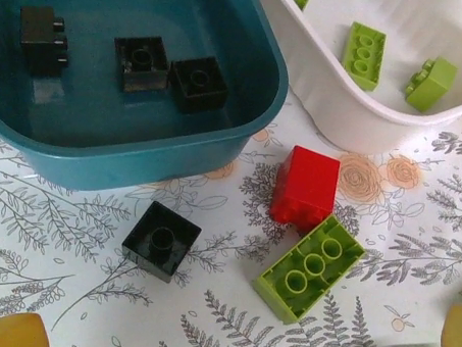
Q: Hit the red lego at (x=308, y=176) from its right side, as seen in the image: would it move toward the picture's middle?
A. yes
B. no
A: A
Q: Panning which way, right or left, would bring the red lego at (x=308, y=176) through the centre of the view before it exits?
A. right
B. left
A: A
